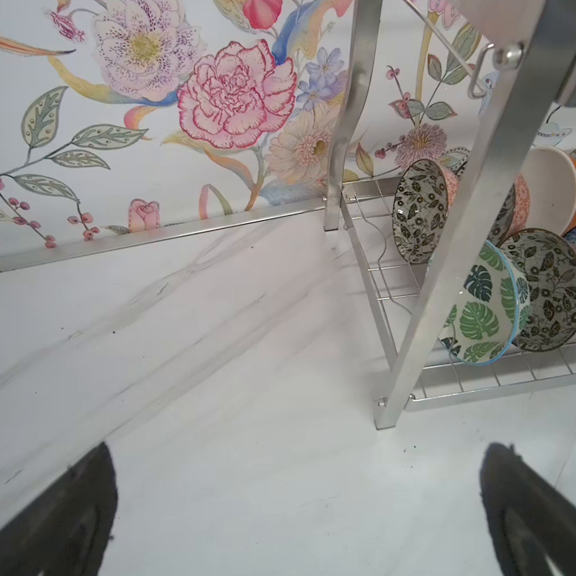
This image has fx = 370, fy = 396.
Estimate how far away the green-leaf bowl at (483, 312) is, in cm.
36.3
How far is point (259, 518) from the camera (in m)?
0.335
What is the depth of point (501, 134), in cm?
14.3
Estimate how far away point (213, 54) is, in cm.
44.0
